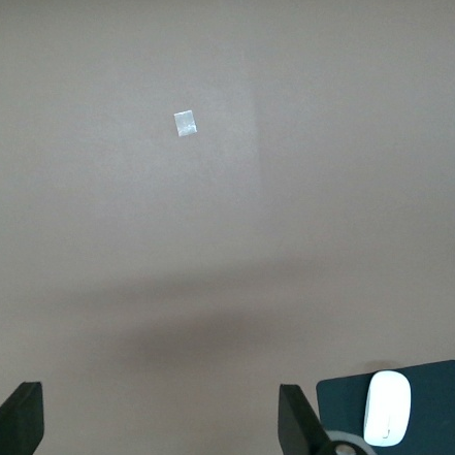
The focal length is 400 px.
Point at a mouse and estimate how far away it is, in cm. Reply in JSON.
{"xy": [388, 394], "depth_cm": 55.1}
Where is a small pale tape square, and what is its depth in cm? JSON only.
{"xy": [185, 119], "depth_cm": 51.9}
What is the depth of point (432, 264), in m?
0.545
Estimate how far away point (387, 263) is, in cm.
54.5
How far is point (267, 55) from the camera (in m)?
0.509
